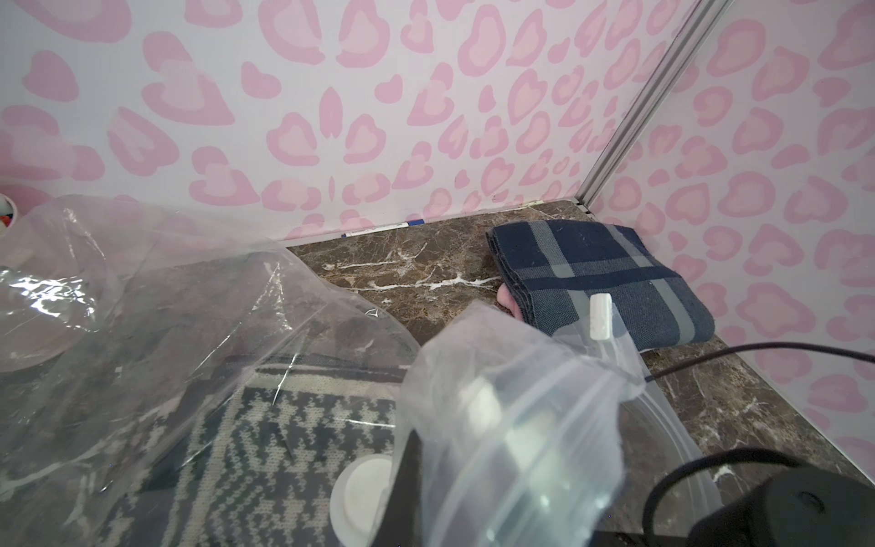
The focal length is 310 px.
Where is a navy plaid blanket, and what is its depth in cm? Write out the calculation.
Pixel: (560, 260)
Opposite edges: (497, 265), (699, 300)
Size in the image = √((699 - 497)² + (300 - 265)²) = 205 px
Physical size ≈ 29.6 cm
Distance = focal length · physical size / size in the image = 310 · 29.6 / 205 = 44.8 cm
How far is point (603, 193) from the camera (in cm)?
72.4
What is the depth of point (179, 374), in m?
0.294
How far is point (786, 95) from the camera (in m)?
0.458
